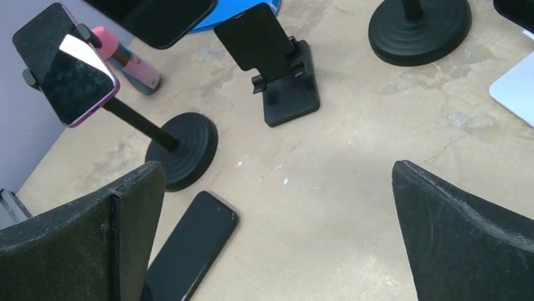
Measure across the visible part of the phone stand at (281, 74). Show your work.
True size ~ 13.4 cm
Endpoints: (246, 11), (304, 114)
Size in the image = sqrt((304 - 246)**2 + (114 - 11)**2) = 118 px
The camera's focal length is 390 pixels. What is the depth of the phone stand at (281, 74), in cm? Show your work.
Distance from the camera = focal length * true size / size in the image = 390 * 13.4 / 118 = 44.3 cm
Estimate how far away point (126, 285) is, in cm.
11.2
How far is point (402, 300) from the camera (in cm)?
31.9
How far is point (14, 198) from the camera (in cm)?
66.4
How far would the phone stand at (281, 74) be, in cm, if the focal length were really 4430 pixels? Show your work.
Distance from the camera = focal length * true size / size in the image = 4430 * 13.4 / 118 = 503.1 cm
